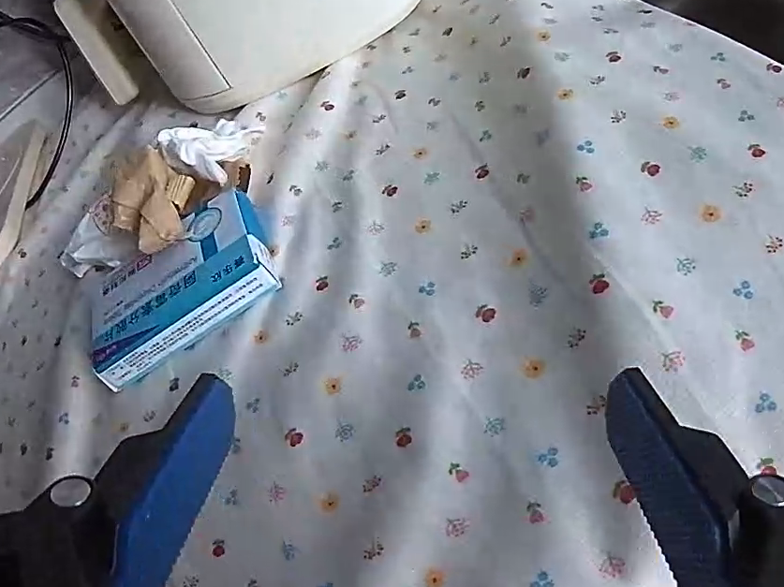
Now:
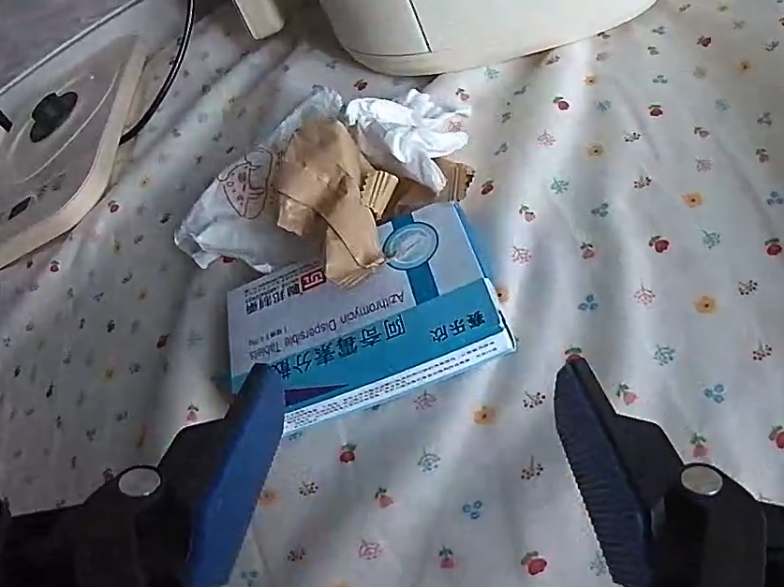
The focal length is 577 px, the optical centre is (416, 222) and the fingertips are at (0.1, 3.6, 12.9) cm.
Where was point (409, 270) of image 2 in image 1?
[201, 240]
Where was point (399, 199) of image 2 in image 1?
[202, 196]
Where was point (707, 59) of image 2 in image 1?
[448, 45]
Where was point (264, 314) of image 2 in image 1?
[113, 293]
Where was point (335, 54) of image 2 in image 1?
[175, 106]
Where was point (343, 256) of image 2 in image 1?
[151, 235]
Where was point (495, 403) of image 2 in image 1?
[268, 327]
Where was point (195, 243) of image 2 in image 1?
[73, 259]
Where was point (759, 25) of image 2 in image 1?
[488, 6]
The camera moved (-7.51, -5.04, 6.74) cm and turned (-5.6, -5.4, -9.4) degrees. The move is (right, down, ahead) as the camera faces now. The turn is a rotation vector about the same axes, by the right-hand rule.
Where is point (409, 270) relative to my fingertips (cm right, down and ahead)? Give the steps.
In image 1: (201, 240)
Lens distortion: too large to triangulate
Depth ≈ 21.0 cm
Right of the camera = (x − centre x) × depth / focal length = (409 − 416) × 21.0 / 577 = -0.3 cm
Down from the camera = (y − centre y) × depth / focal length = (270 − 222) × 21.0 / 577 = 1.7 cm
Offset = (right, down, depth) − fingertips = (-0.3, 1.7, 21.0) − (0.1, 3.6, 12.9) = (-0.4, -1.9, 8.1) cm
Between the fingers? no
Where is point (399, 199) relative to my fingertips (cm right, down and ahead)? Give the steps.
In image 1: (202, 196)
Lens distortion: too large to triangulate
Depth ≈ 23.4 cm
Right of the camera = (x − centre x) × depth / focal length = (399 − 416) × 23.4 / 577 = -0.7 cm
Down from the camera = (y − centre y) × depth / focal length = (199 − 222) × 23.4 / 577 = -0.9 cm
Offset = (right, down, depth) − fingertips = (-0.7, -0.9, 23.4) − (0.1, 3.6, 12.9) = (-0.8, -4.5, 10.5) cm
Between the fingers? no
